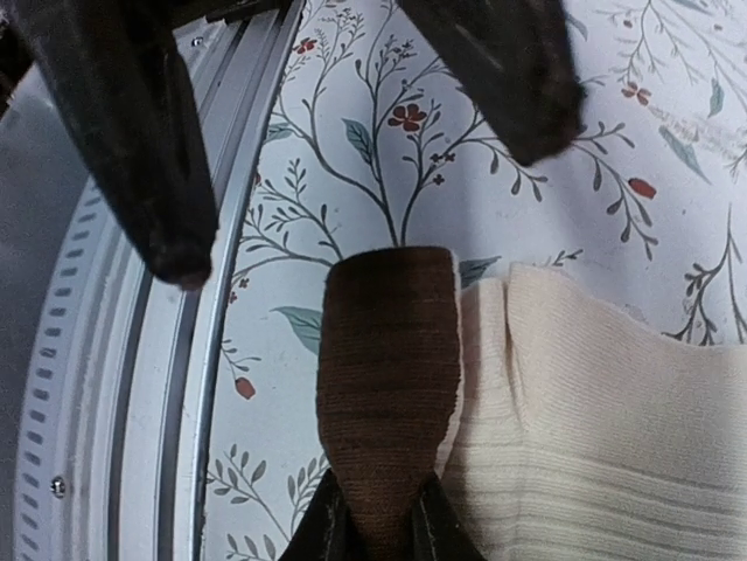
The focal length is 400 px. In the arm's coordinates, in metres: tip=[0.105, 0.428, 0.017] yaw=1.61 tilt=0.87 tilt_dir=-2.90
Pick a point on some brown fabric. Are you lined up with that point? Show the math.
Brown fabric: at (388, 385)
Where the gripper would land if it went straight down: (390, 477)
Offset right in the picture ≈ 0.007 m
Offset up in the picture ≈ 0.024 m
Picture right, in the arm's axes = (cos(yaw), sin(yaw)) = (cos(1.61), sin(1.61)) = (-0.039, 0.999)
Picture up, in the arm's axes = (-sin(yaw), cos(yaw)) = (-0.999, -0.039)
Move = offset right × picture right + offset up × picture up = 0.007 × (-0.039, 0.999) + 0.024 × (-0.999, -0.039) = (-0.024, 0.006) m
New position = tip + move = (0.105, 0.428) + (-0.024, 0.006) = (0.081, 0.434) m
Distance to move = √((-0.024)² + 0.006²) = 0.025 m
Lined up (within 0.02 m)? 0.025 ≥ 0.02, so no
